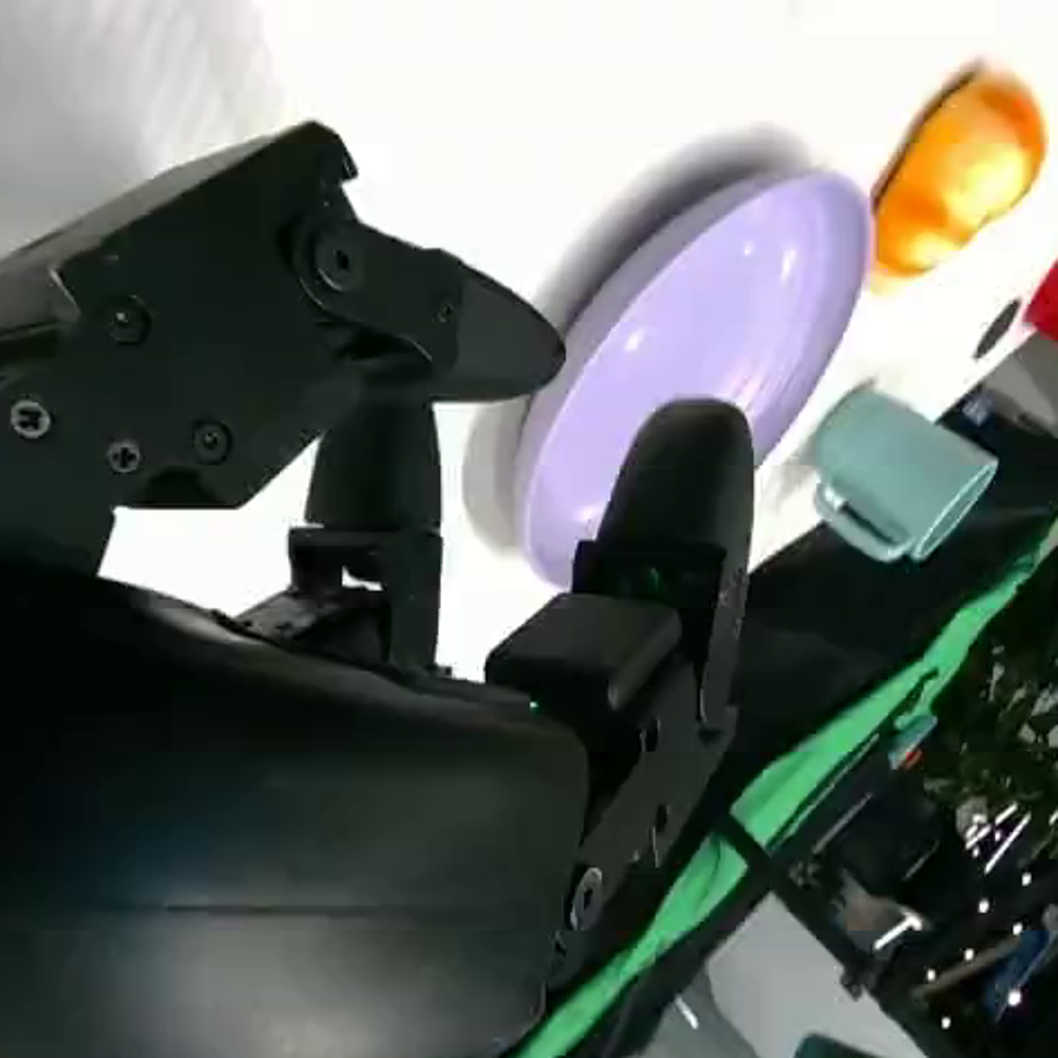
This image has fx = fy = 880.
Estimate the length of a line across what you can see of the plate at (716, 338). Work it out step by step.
True size ≈ 18.3 cm
Edges: (521, 550), (852, 186)
Size in pixels = sqrt((852 - 521)^2 + (550 - 186)^2) = 492 px
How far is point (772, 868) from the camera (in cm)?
86.9
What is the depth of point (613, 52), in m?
0.229
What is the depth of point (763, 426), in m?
0.437
